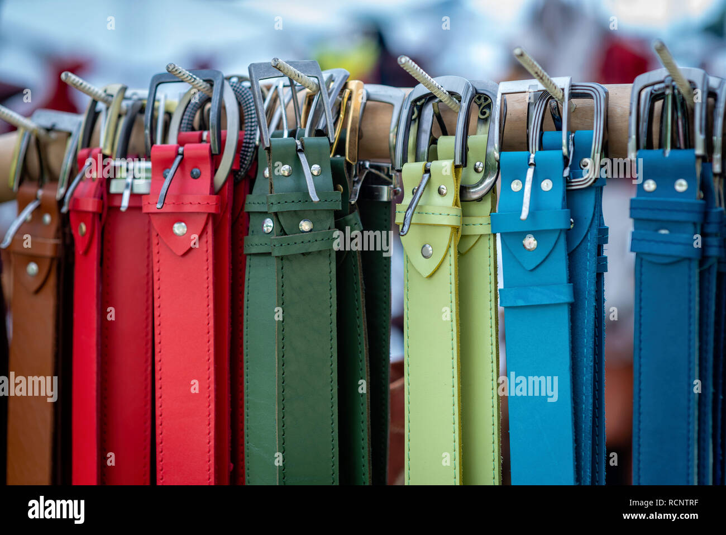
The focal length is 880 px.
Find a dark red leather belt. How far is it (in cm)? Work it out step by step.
Position in the image: (87, 326)
Edges: (84, 483), (90, 151)
Apparent size = √((90 - 84)² + (483 - 151)²) = 332 px
Actual size ≈ 17.3 cm
Distance from the camera = focal length · actual size / apparent size = 880 · 17.3 / 332 = 45.9 cm
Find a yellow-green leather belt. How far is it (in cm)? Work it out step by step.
Position in the image: (476, 322)
Edges: (471, 137), (485, 483)
Apparent size = √((485 - 471)² + (483 - 137)²) = 346 px
Actual size ≈ 16.1 cm
Distance from the camera = focal length · actual size / apparent size = 880 · 16.1 / 346 = 40.9 cm
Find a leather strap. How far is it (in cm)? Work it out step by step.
Position in the image: (586, 313)
Edges: (580, 133), (592, 482)
Apparent size = √((592 - 580)² + (482 - 133)²) = 349 px
Actual size ≈ 15.7 cm
Distance from the camera = focal length · actual size / apparent size = 880 · 15.7 / 349 = 39.6 cm
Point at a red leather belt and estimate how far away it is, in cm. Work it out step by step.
Position in the image: (188, 321)
Edges: (185, 146), (191, 483)
Apparent size = √((191 - 185)² + (483 - 146)²) = 337 px
Actual size ≈ 16.7 cm
Distance from the camera = focal length · actual size / apparent size = 880 · 16.7 / 337 = 43.6 cm
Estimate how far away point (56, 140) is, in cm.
49.5
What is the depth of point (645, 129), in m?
0.385
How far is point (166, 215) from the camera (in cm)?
43.6
